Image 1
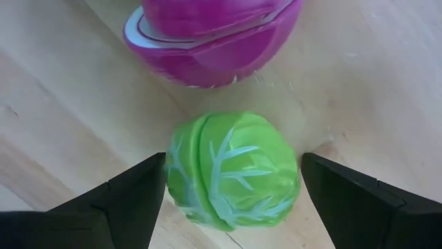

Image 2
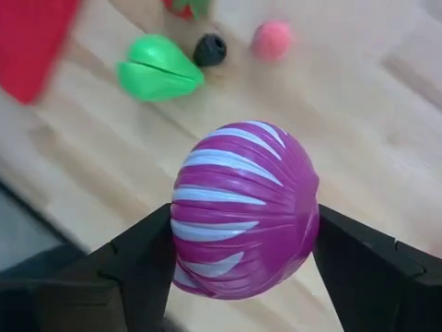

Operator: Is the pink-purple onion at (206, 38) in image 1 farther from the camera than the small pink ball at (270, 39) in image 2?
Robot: No
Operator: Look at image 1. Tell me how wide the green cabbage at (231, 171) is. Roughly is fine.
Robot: 5 cm
